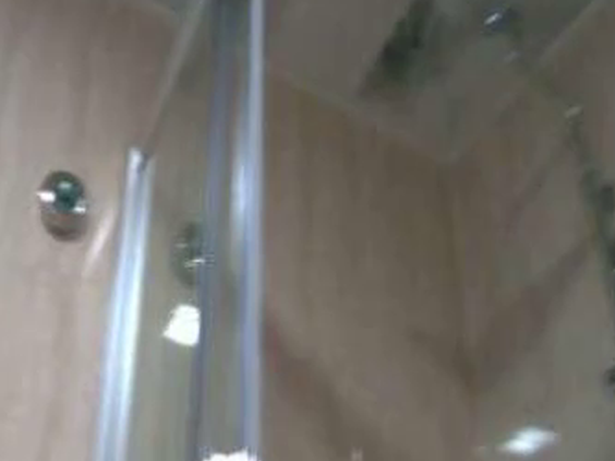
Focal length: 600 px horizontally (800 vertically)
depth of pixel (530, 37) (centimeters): 151.6
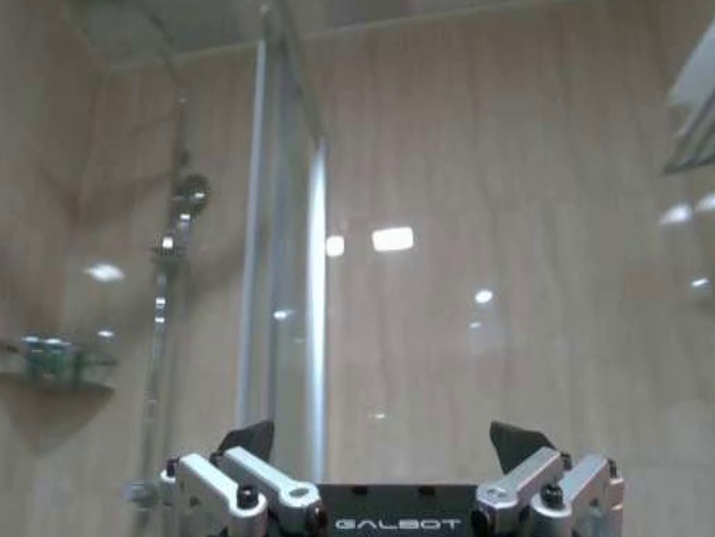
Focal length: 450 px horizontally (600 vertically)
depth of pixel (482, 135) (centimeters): 149.1
